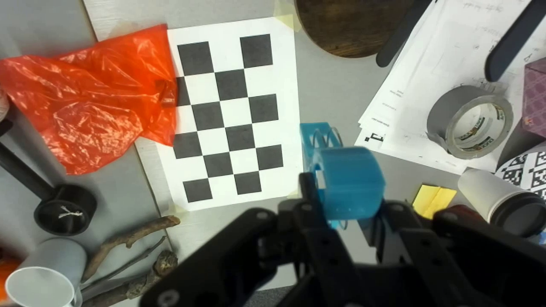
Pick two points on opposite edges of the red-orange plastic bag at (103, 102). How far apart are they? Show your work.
Physical size ~ 18.0 cm
Endpoints: (29, 119), (176, 87)
Size in pixels = sqrt((176 - 29)**2 + (119 - 87)**2) = 150 px
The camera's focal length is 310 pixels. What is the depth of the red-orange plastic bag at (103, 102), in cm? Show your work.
Distance from the camera = focal length * physical size / size in pixels = 310 * 18.0 / 150 = 37.2 cm
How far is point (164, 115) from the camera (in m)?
0.424
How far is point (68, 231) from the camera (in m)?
0.452
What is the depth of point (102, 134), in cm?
41.6
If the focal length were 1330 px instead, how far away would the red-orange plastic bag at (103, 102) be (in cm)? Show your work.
Distance from the camera = focal length * physical size / size in pixels = 1330 * 18.0 / 150 = 159.6 cm
